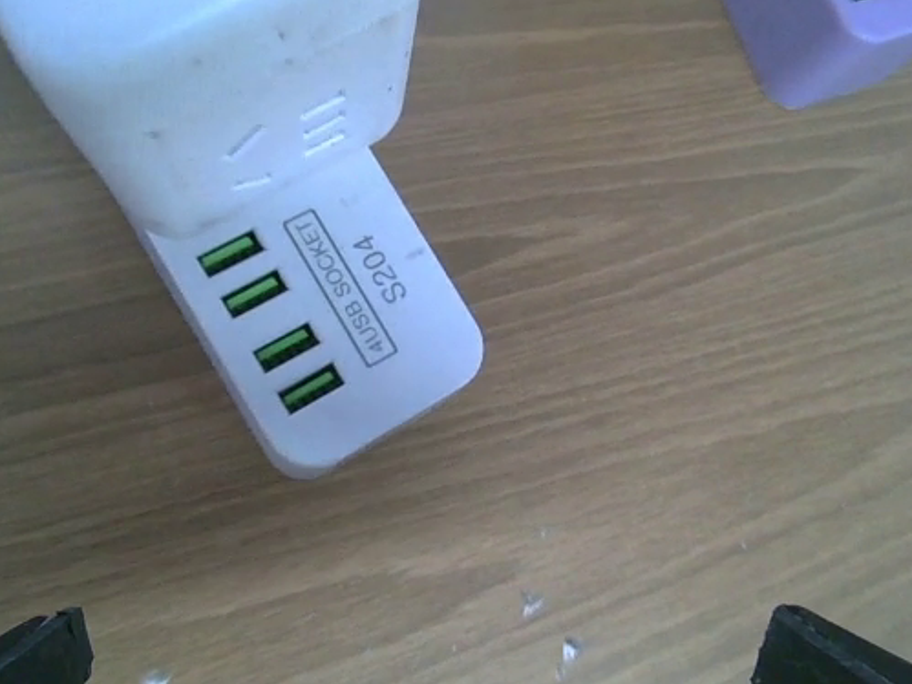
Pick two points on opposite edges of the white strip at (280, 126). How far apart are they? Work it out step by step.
Physical span ≈ 5.9 cm
Edges: (131, 223), (414, 41)
Span in the image = √((414 - 131)² + (223 - 41)²) = 336 px
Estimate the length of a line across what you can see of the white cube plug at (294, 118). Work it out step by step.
Physical span ≈ 5.8 cm
Edges: (131, 222), (412, 43)
Span in the image = √((412 - 131)² + (222 - 43)²) = 333 px
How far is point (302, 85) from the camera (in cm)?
10.8
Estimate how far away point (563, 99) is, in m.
0.195
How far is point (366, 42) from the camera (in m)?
0.108
